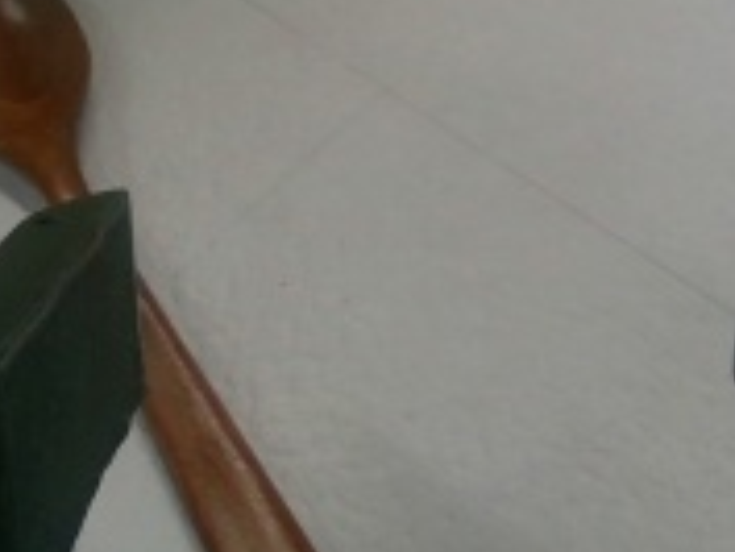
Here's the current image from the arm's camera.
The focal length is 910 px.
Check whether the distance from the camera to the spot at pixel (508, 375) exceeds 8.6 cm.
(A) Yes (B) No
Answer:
(A) Yes
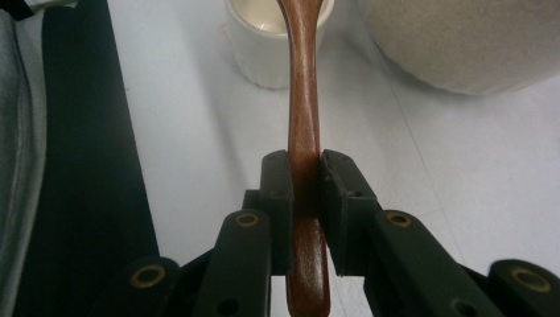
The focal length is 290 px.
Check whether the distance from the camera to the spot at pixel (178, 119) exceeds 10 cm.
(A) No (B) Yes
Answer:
(B) Yes
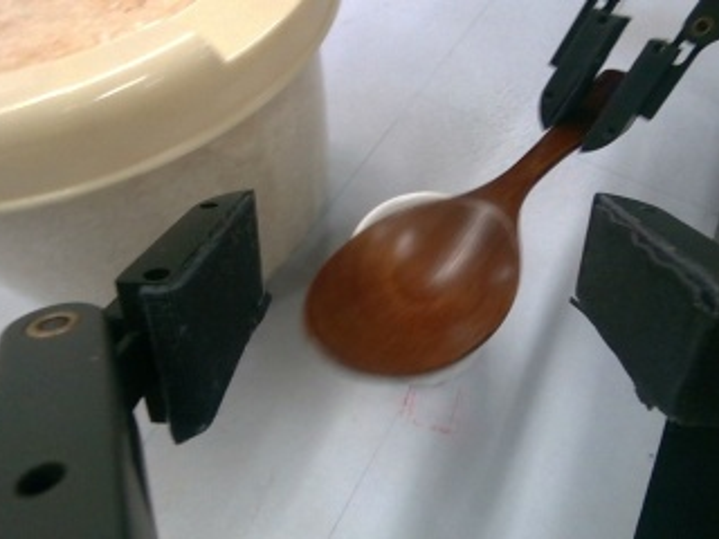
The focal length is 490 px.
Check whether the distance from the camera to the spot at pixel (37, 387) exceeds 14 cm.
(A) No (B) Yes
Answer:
(A) No
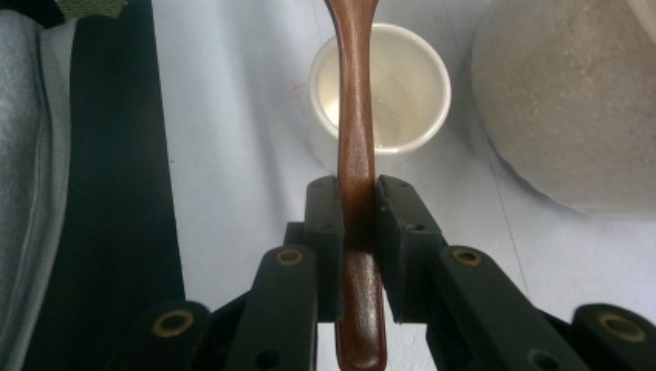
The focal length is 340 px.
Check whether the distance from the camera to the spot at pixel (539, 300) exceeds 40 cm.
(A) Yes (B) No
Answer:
(B) No
